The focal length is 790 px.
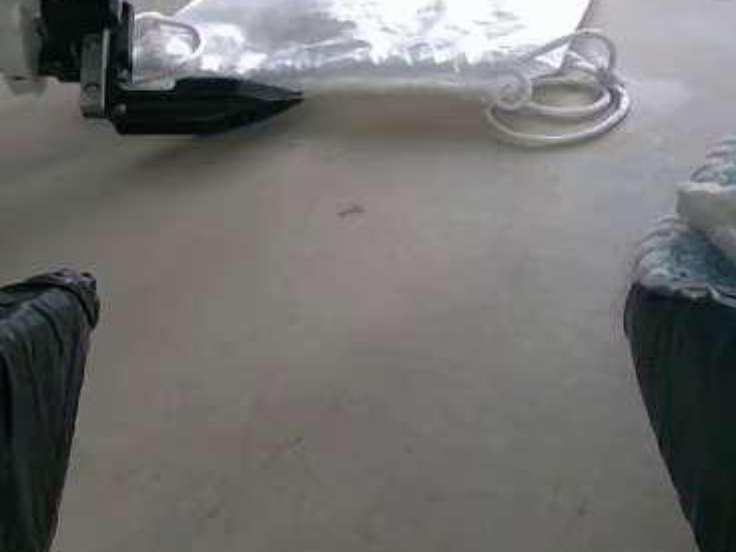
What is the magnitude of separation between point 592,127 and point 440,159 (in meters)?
0.05

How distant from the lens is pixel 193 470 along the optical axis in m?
0.18

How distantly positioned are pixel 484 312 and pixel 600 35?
14.1 cm

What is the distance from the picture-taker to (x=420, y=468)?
17.9 cm

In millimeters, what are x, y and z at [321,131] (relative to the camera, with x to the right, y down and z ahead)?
(-17, -53, 291)

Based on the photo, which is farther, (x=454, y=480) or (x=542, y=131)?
(x=542, y=131)

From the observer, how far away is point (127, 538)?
0.568ft

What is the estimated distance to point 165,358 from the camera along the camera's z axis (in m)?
0.21

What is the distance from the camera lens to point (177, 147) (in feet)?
0.98

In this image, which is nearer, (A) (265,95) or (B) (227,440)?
(B) (227,440)

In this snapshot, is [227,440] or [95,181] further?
[95,181]

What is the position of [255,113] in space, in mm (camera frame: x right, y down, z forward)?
(-43, -62, 302)

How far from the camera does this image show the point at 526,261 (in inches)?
8.85

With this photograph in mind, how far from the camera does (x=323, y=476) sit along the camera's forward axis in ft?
0.59

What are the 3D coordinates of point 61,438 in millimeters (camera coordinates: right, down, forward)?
(-34, 18, 86)

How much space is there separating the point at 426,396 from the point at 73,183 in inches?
6.62

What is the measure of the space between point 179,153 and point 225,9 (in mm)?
132

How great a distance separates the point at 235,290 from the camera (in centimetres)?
23.2

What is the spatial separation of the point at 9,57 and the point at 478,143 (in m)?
0.17

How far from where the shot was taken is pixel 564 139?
26.4cm
